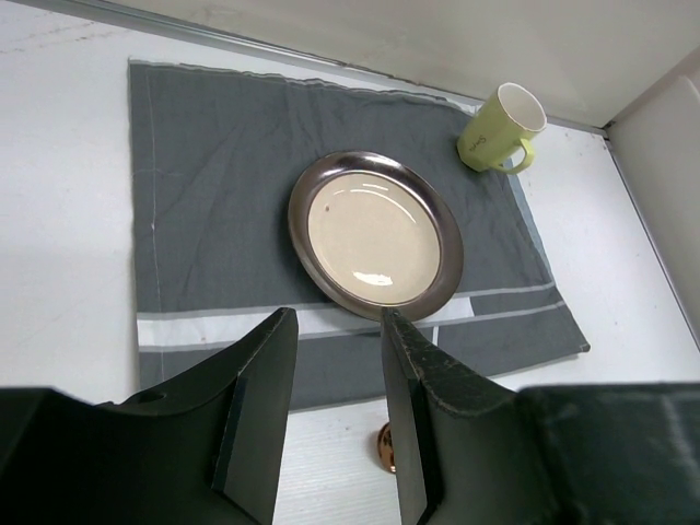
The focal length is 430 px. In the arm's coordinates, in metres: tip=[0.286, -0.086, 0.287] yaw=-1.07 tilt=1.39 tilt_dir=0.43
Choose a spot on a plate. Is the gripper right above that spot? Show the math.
Plate: at (377, 240)
Going straight down, the gripper lands at: (229, 422)
Offset right in the picture ≈ 0.145 m
Offset up in the picture ≈ 0.213 m
Picture right, in the arm's axes = (cos(yaw), sin(yaw)) = (cos(-1.07), sin(-1.07)) = (0.480, -0.877)
Picture up, in the arm's axes = (-sin(yaw), cos(yaw)) = (0.877, 0.480)
Move = offset right × picture right + offset up × picture up = 0.145 × (0.480, -0.877) + 0.213 × (0.877, 0.480) = (0.256, -0.025) m
Goal = tip + move = (0.286, -0.086) + (0.256, -0.025) = (0.542, -0.111) m
Length of the move = √(0.256² + (-0.025)²) = 0.257 m
Lined up (within 0.02 m)? 0.257 ≥ 0.02, so no
